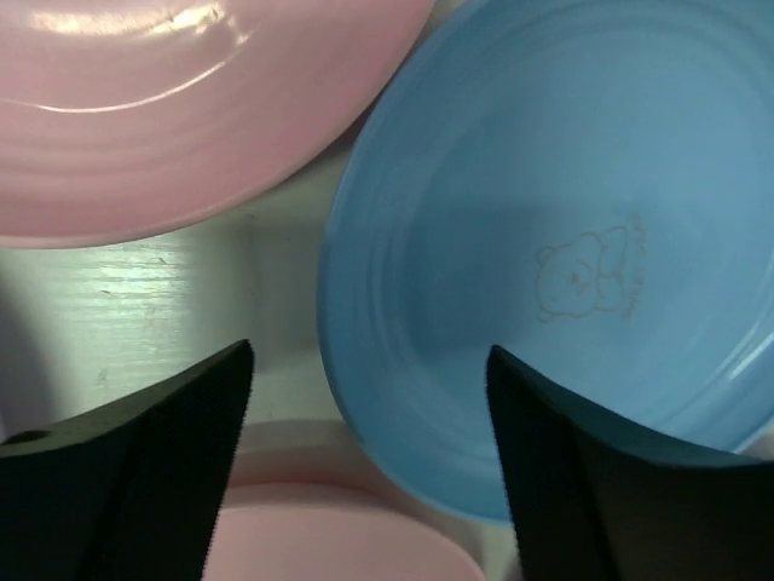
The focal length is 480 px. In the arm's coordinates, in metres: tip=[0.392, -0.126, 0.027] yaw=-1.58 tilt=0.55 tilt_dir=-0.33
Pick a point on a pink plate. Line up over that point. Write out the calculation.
Pink plate: pixel (151, 111)
Going straight down, the gripper lands at: (364, 344)
Gap right in the picture ≈ -0.055 m
Gap up in the picture ≈ 0.070 m
Picture right, in the arm's axes = (cos(yaw), sin(yaw)) = (cos(-1.58), sin(-1.58)) = (-0.009, -1.000)
Picture up, in the arm's axes = (-sin(yaw), cos(yaw)) = (1.000, -0.009)
Move = gap right * picture right + gap up * picture up = -0.055 * (-0.009, -1.000) + 0.070 * (1.000, -0.009) = (0.070, 0.054) m
Goal = tip + move = (0.392, -0.126) + (0.070, 0.054) = (0.462, -0.072) m
Length of the move = sqrt(0.070^2 + 0.054^2) = 0.088 m
Lined up already (within 0.02 m)? 0.088 >= 0.02, so no
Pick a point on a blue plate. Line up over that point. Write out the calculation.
Blue plate: pixel (554, 196)
Going straight down, the gripper lands at: (364, 344)
Gap right in the picture ≈ 0.064 m
Gap up in the picture ≈ 0.045 m
Picture right, in the arm's axes = (cos(yaw), sin(yaw)) = (cos(-1.58), sin(-1.58)) = (-0.009, -1.000)
Picture up, in the arm's axes = (-sin(yaw), cos(yaw)) = (1.000, -0.009)
Move = gap right * picture right + gap up * picture up = 0.064 * (-0.009, -1.000) + 0.045 * (1.000, -0.009) = (0.044, -0.064) m
Goal = tip + move = (0.392, -0.126) + (0.044, -0.064) = (0.436, -0.190) m
Length of the move = sqrt(0.044^2 + (-0.064)^2) = 0.078 m
Lined up already (within 0.02 m)? 0.078 >= 0.02, so no
